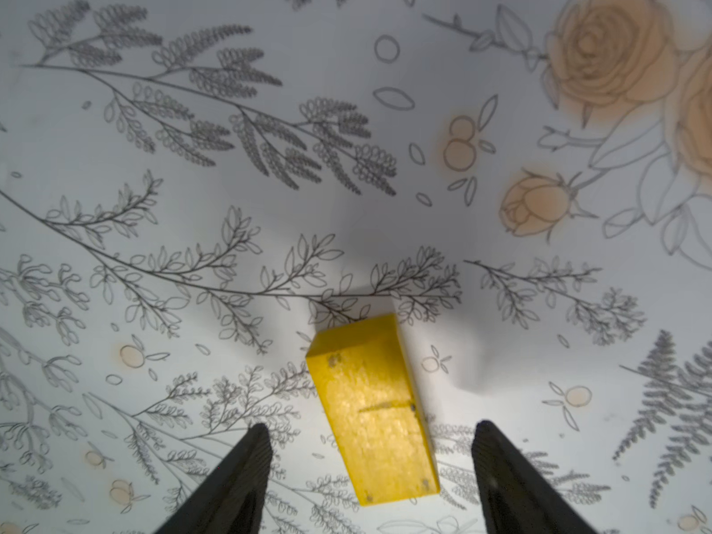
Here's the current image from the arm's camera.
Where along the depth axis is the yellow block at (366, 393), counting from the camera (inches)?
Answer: 3.6 in
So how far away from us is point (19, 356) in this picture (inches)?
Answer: 4.7 in
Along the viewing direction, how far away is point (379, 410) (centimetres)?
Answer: 9.4 cm
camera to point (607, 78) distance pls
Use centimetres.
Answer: 7.5 cm
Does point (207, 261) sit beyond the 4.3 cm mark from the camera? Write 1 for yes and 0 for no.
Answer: 1
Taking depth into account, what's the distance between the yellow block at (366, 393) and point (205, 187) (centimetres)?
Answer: 7.7 cm
